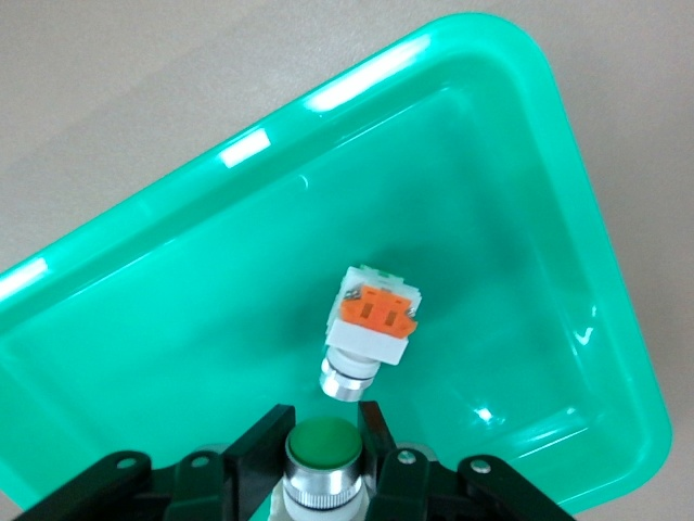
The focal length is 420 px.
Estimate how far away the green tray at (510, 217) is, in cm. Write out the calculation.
True size ≈ 27.1 cm
Edges: (21, 263), (617, 263)
Size in pixels = 617 - 21 = 596 px
Distance from the camera = focal length * true size / size in pixels = 420 * 27.1 / 596 = 19.1 cm
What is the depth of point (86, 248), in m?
0.188
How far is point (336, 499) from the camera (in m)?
0.136
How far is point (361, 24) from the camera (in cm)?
18.2
